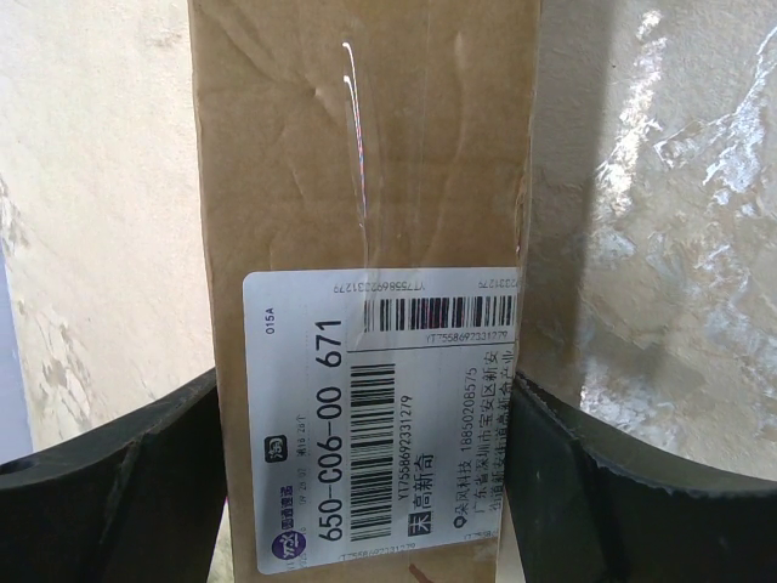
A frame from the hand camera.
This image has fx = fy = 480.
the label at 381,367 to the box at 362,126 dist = 2.0in.
